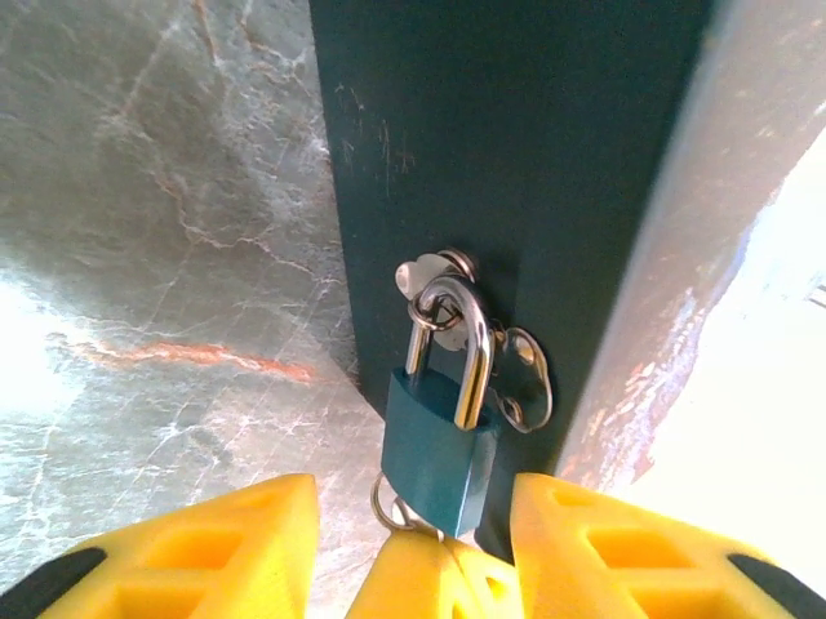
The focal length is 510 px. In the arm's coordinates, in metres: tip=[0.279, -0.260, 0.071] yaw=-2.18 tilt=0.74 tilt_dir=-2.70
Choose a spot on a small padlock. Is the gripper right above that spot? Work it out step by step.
Small padlock: pixel (439, 446)
Spot straight below the gripper: (391, 472)
Error right in the image ~ 0.008 m
Error up in the image ~ 0.007 m
Image right, in the arm's axes = (cos(yaw), sin(yaw)) = (cos(-2.18), sin(-2.18)) = (-0.572, -0.820)
Image up, in the arm's axes = (-sin(yaw), cos(yaw)) = (0.820, -0.572)
Move = error right * image right + error up * image up = 0.008 * (-0.572, -0.820) + 0.007 * (0.820, -0.572) = (0.001, -0.011) m
Goal = tip + move = (0.279, -0.260) + (0.001, -0.011) = (0.280, -0.271) m
Length of the move = sqrt(0.001**2 + (-0.011)**2) = 0.011 m
Lined up (within 0.02 m)? 0.011 < 0.02, so yes
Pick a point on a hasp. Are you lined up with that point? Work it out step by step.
Hasp: pixel (523, 374)
Spot straight below the gripper: (391, 472)
Error right in the image ~ 0.023 m
Error up in the image ~ 0.021 m
Image right, in the arm's axes = (cos(yaw), sin(yaw)) = (cos(-2.18), sin(-2.18)) = (-0.572, -0.820)
Image up, in the arm's axes = (-sin(yaw), cos(yaw)) = (0.820, -0.572)
Move = error right * image right + error up * image up = 0.023 * (-0.572, -0.820) + 0.021 * (0.820, -0.572) = (0.004, -0.031) m
Goal = tip + move = (0.279, -0.260) + (0.004, -0.031) = (0.283, -0.291) m
Length of the move = sqrt(0.004**2 + (-0.031)**2) = 0.031 m
Lined up (within 0.02 m)? 0.031 >= 0.02, so no
